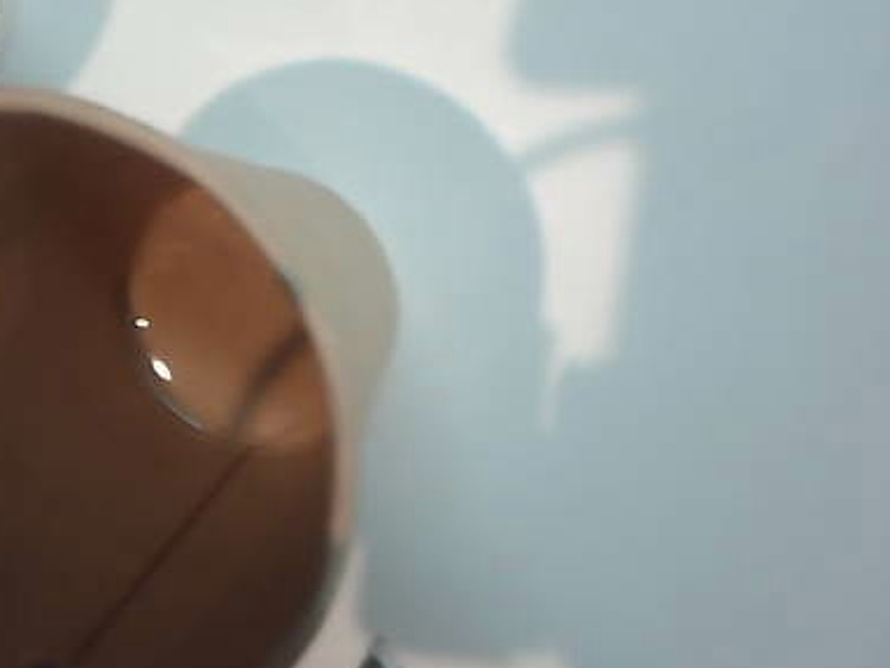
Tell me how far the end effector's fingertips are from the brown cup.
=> The gap is 3.6 in.
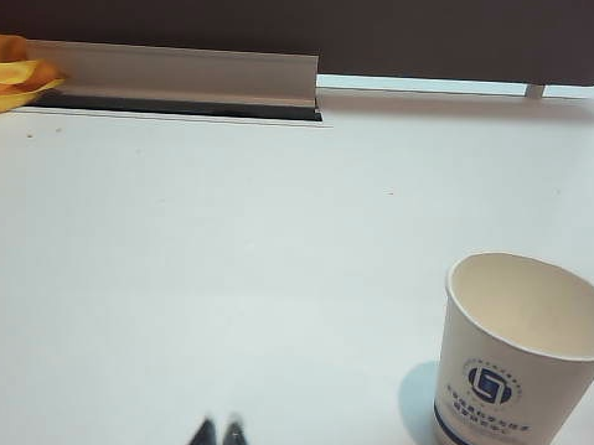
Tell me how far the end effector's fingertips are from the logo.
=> The gap is 6.9 in.
